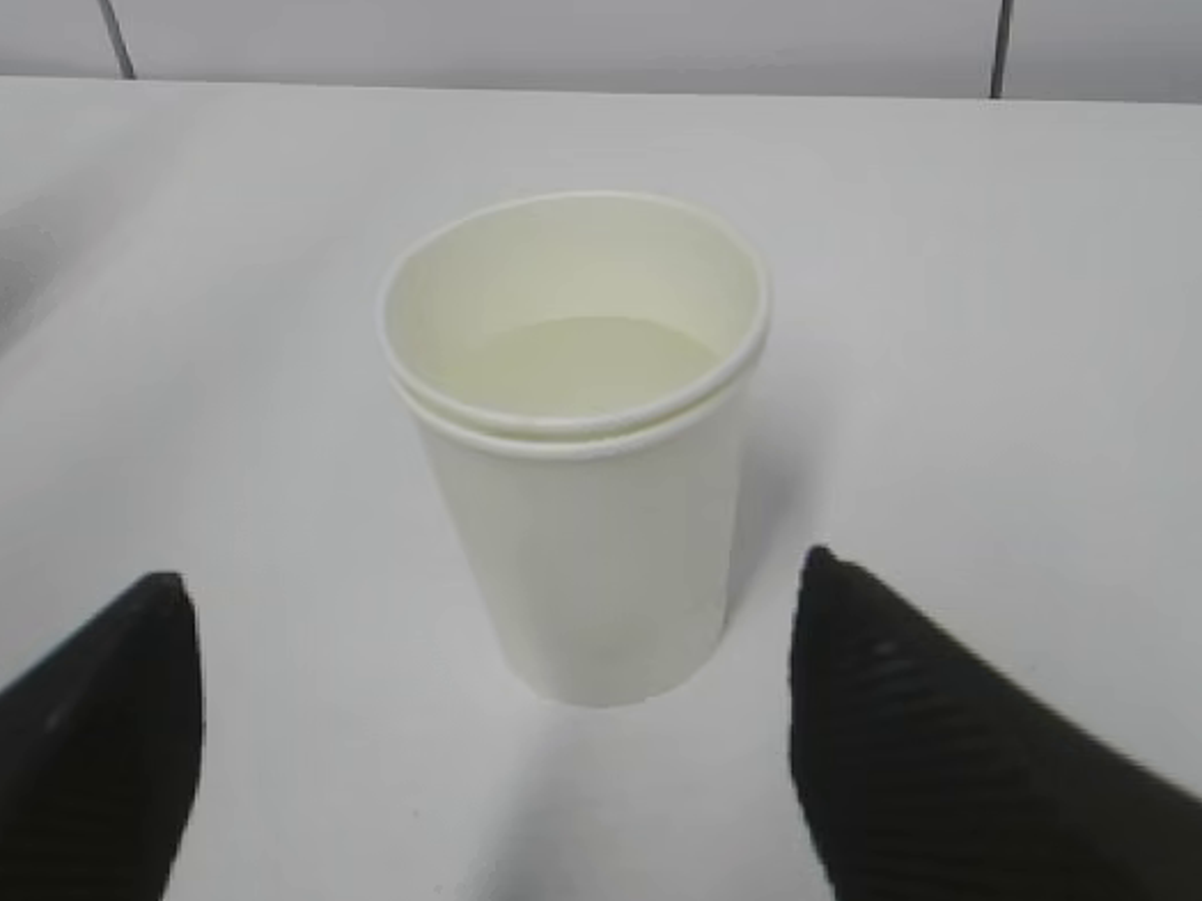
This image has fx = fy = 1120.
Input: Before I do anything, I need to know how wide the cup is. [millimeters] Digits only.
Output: 61
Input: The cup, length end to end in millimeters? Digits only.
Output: 106
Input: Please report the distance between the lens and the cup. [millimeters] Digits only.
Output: 255
